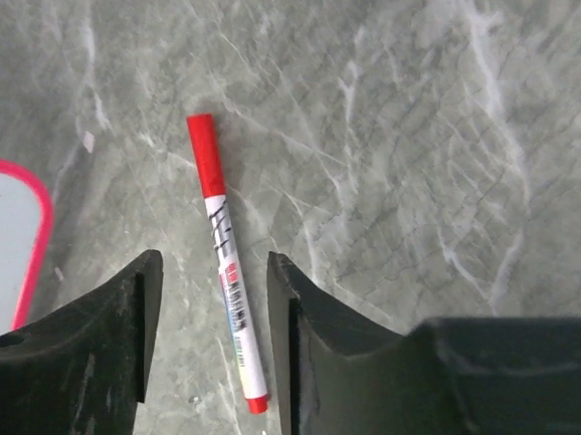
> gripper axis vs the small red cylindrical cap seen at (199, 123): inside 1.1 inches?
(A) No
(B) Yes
(B) Yes
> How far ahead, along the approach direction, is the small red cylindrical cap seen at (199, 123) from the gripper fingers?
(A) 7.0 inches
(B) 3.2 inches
(B) 3.2 inches
